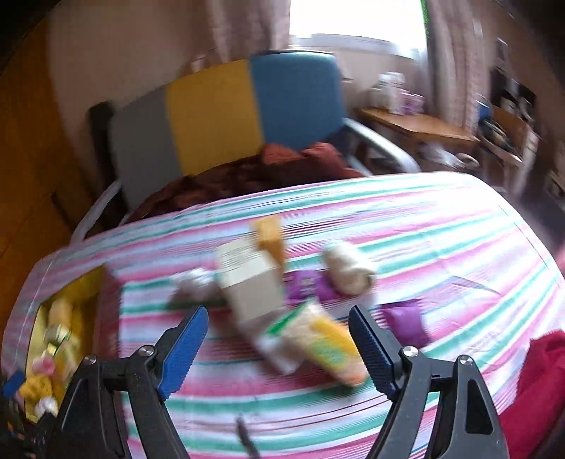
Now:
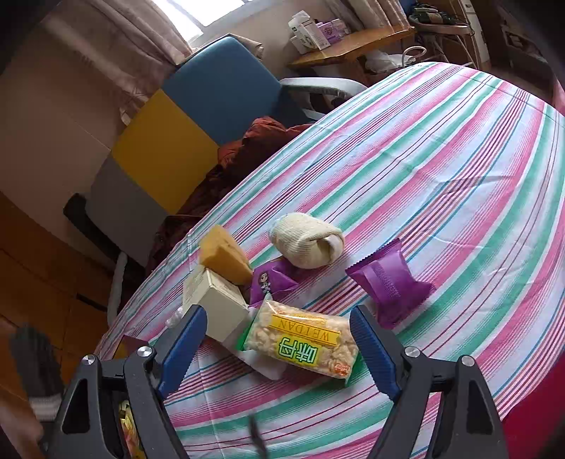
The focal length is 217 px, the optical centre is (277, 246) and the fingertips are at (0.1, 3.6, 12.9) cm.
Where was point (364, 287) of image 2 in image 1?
[389, 322]
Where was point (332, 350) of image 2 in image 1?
[354, 361]
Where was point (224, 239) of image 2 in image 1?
[278, 232]
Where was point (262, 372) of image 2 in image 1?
[278, 362]
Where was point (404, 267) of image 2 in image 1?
[419, 320]
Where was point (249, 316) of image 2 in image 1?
[283, 309]
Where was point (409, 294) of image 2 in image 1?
[417, 339]
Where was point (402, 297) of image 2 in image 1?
[413, 338]
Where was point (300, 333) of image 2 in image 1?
[336, 339]
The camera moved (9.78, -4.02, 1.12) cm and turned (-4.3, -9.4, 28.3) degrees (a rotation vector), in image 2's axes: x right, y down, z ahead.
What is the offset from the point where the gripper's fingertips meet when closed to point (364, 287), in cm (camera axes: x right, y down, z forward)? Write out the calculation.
Match in image 1: (389, 322)
Lens distortion: too large to triangulate
Depth ≈ 17.0 cm
Right of the camera ≈ 7.3 cm
Down from the camera ≈ 3.5 cm
From the fingertips = (right, down, depth) - fingertips = (7.3, 3.5, 17.0) - (0.1, 3.6, 12.9) = (7.2, -0.1, 4.1) cm
If I closed now, would that point be between the fingertips? no
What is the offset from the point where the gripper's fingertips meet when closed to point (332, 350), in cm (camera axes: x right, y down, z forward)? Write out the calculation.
Match in image 1: (354, 361)
Lens distortion: too large to triangulate
Depth ≈ 15.3 cm
Right of the camera ≈ 4.3 cm
Down from the camera ≈ 8.2 cm
From the fingertips = (right, down, depth) - fingertips = (4.3, 8.2, 15.3) - (0.1, 3.6, 12.9) = (4.2, 4.6, 2.4) cm
If I closed now, would that point be between the fingertips? no
